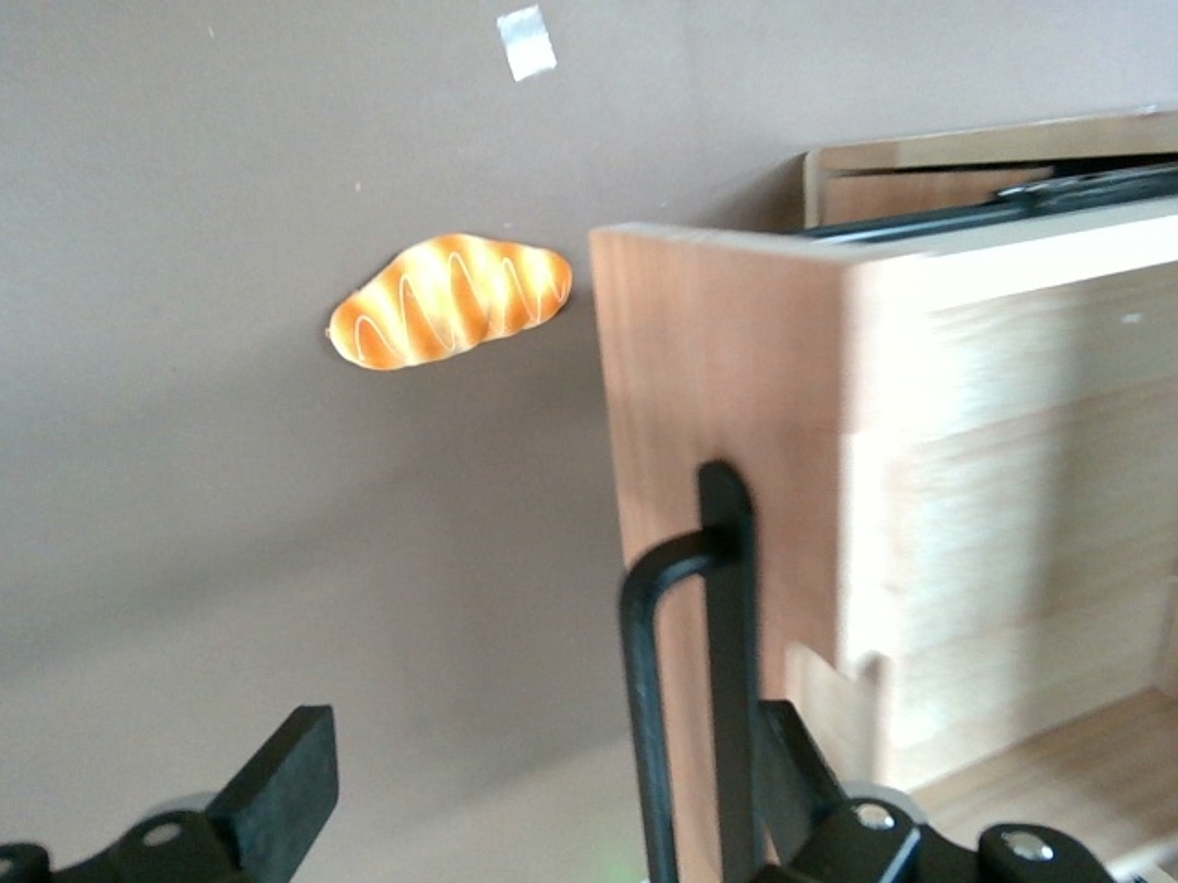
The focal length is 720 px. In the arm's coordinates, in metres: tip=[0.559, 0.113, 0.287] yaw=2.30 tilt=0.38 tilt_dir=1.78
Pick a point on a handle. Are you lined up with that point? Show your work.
Handle: pixel (648, 683)
Spot straight below the gripper: (409, 385)
Offset right in the image ~ 0.036 m
Offset up in the image ~ -0.027 m
Image right, in the arm's axes = (cos(yaw), sin(yaw)) = (cos(2.30), sin(2.30)) = (-0.666, 0.746)
Image up, in the arm's axes = (-sin(yaw), cos(yaw)) = (-0.746, -0.666)
Move = offset right * image right + offset up * image up = 0.036 * (-0.666, 0.746) + (-0.027) * (-0.746, -0.666) = (-0.004, 0.045) m
Target = tip + move = (0.559, 0.113) + (-0.004, 0.045) = (0.555, 0.158) m
Distance to move = sqrt((-0.004)**2 + 0.045**2) = 0.045 m
Lined up (within 0.02 m)? 0.045 >= 0.02, so no
